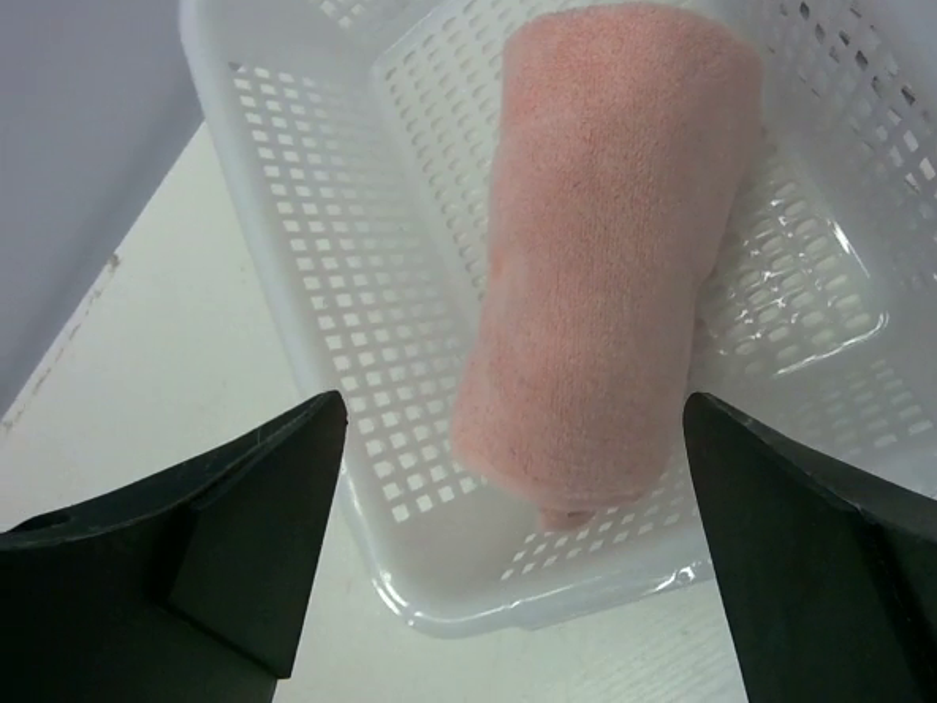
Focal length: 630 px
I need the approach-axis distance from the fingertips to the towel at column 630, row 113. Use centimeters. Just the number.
10.5
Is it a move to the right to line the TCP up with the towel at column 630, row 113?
yes
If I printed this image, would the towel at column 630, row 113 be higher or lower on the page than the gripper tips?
higher
